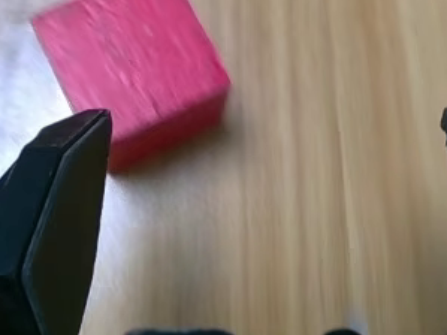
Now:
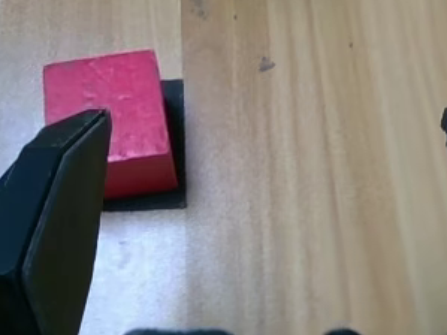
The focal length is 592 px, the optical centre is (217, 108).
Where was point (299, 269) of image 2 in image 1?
out of view
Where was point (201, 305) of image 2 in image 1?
out of view
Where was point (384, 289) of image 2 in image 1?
out of view
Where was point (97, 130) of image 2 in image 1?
on the gripper
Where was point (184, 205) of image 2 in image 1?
out of view
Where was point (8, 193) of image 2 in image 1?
on the gripper
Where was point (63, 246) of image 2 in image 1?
on the gripper
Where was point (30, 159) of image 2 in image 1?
on the gripper
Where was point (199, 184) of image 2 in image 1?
out of view
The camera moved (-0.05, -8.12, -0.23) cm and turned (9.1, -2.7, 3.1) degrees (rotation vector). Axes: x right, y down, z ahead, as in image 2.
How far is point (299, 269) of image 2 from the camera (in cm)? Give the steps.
In image 1: out of view, so can't triangulate
Depth by eye ≈ 20.9 cm
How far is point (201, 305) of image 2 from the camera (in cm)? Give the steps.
In image 1: out of view, so can't triangulate
Depth by eye ≈ 20.3 cm
